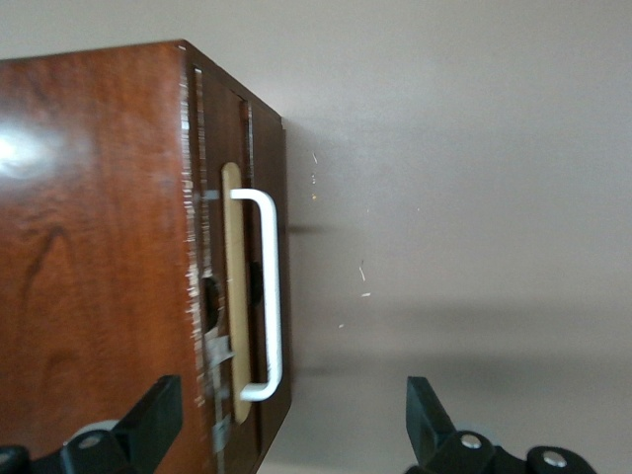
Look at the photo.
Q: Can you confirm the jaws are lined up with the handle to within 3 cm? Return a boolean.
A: false
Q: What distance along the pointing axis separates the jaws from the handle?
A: About 12.0 cm.
